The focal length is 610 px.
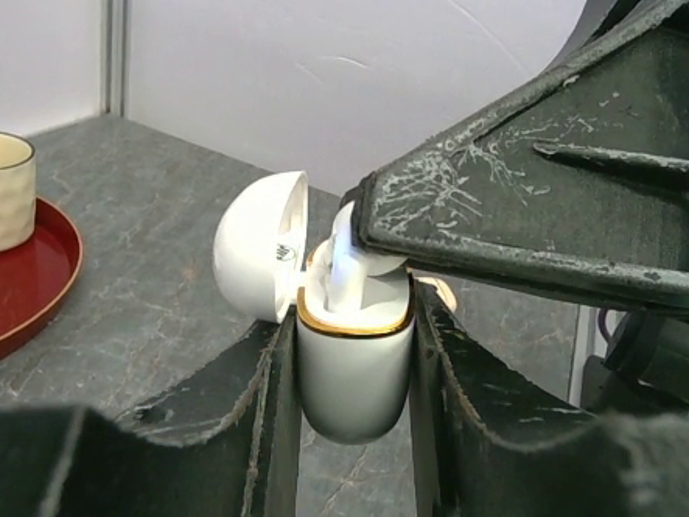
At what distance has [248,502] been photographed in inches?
2.75

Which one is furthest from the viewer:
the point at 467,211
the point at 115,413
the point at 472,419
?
the point at 115,413

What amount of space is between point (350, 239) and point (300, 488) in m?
0.34

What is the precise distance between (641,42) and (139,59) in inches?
34.98

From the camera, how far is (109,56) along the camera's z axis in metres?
0.89

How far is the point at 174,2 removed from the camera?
830mm

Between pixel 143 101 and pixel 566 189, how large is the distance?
0.90 m

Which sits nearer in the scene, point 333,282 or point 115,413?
point 333,282

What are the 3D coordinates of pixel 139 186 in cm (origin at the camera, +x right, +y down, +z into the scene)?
(-24.2, -8.6, 72.5)

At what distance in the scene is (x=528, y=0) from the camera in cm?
65.9

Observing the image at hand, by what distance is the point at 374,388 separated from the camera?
0.11 meters

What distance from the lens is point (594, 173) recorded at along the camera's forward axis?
4.46 inches

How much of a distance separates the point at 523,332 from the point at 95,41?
2.312 ft

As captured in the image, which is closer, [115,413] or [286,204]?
[286,204]

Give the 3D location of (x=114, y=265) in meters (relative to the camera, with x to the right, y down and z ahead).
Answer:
(-0.217, 0.006, 0.584)

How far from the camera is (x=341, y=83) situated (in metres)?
0.78

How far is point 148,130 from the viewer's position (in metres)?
0.87

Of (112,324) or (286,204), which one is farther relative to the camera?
(112,324)

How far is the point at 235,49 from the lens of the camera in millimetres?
821

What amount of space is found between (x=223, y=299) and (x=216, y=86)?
405 mm

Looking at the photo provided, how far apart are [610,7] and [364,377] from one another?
0.381 feet

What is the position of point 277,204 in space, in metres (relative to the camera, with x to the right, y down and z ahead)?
(-0.013, -0.011, 0.120)

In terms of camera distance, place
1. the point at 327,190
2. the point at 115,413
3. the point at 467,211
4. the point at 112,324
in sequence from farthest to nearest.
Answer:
the point at 327,190, the point at 112,324, the point at 115,413, the point at 467,211
